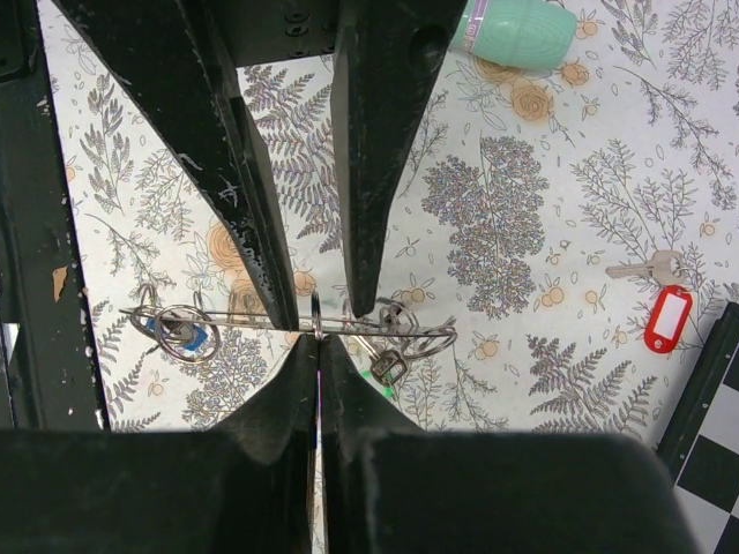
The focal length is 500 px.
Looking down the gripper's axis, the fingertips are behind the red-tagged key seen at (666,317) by 11.8 cm.
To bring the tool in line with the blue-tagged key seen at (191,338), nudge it left.
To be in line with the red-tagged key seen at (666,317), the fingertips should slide 23.7 cm to the right.
